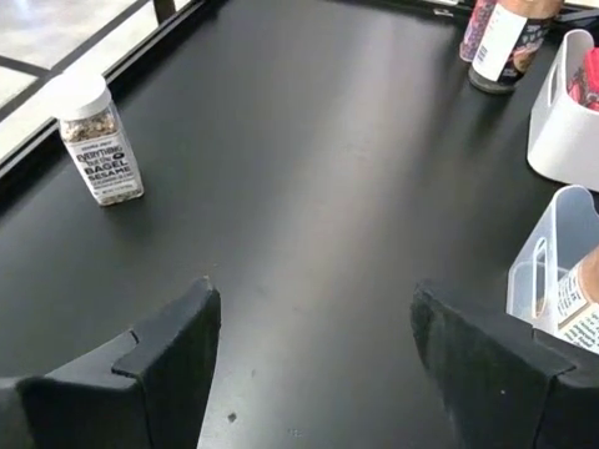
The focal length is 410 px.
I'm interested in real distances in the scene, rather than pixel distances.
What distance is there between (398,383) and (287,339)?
0.08 metres

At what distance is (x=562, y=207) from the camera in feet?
0.96

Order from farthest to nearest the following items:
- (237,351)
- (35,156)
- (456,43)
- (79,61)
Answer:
1. (79,61)
2. (456,43)
3. (35,156)
4. (237,351)

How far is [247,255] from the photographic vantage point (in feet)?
1.09

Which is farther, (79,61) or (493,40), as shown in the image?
(79,61)

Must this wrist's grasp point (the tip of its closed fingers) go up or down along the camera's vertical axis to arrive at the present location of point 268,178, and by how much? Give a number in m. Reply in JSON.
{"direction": "up", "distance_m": 0.064}

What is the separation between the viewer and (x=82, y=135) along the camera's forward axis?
0.29m

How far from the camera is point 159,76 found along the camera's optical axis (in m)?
0.48

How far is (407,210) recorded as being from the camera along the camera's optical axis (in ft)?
1.22

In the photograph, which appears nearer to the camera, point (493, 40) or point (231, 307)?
point (231, 307)

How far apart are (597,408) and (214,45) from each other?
22.15 inches

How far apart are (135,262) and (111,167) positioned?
3.17 inches

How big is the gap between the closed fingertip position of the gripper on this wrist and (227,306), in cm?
20.8

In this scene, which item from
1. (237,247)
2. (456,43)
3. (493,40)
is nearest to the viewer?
(237,247)

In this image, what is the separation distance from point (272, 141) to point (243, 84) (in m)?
0.11

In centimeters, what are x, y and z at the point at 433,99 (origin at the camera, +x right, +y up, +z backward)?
(15.3, 14.4, -47.2)

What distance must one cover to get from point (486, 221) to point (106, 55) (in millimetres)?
2290

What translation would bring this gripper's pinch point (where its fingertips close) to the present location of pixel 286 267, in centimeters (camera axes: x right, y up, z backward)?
(-1.5, -1.5, -21.8)

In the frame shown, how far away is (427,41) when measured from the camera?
0.55 m

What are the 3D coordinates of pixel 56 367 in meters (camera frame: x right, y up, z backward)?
(-0.170, -0.100, -0.270)

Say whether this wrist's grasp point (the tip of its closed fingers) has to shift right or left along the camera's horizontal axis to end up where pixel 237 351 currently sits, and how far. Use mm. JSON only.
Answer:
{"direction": "left", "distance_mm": 48}

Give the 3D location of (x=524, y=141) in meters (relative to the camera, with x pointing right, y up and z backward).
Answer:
(0.233, 0.086, -0.433)

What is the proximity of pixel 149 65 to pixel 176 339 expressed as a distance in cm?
50.8

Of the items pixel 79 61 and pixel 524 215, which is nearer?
pixel 524 215

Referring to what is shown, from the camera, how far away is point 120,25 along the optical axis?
2.30 meters

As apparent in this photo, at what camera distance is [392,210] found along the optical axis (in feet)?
1.21

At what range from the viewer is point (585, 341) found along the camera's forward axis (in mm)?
231
